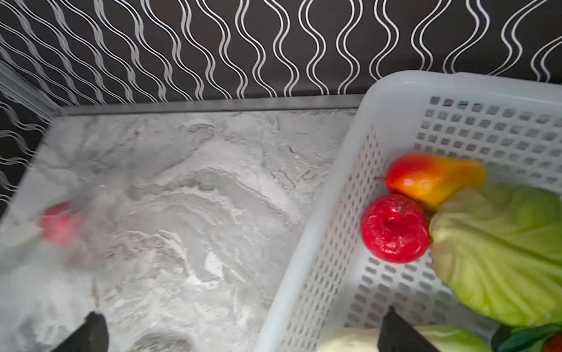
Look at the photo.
how far away is pixel x=77, y=102 from the camera in this shot
A. 35.0 cm
B. 56.2 cm
B.
Which is at a greater distance from the camera, pixel x=136, y=320 or the white perforated plastic basket at x=294, y=274?
A. pixel x=136, y=320
B. the white perforated plastic basket at x=294, y=274
A.
How far does the round green toy cabbage at x=515, y=249 lie from the point of view of this shot?
A. 21.0 cm
B. 30.8 cm
C. 45.1 cm
A.
Judging by depth only, is pixel x=540, y=151 nearer to the viewer than pixel x=207, y=327?
A. Yes
B. No
A.
Checking: how far is pixel x=240, y=3 from my camera right now?
A. 112.2 cm
B. 32.5 cm
C. 17.5 cm
D. 60.4 cm
B.
Between pixel x=540, y=151 and the round green toy cabbage at x=515, y=249, how far is it?
A. 10.0 cm
B. 18.8 cm
C. 5.3 cm
A.
Tell me how far into the scene pixel x=334, y=11 sits, measured from the camera.
A. 32.2 cm
B. 67.7 cm
A.
What is the distance between the camera and pixel x=421, y=143?
A. 72.5 cm
B. 30.3 cm
C. 46.8 cm
B.
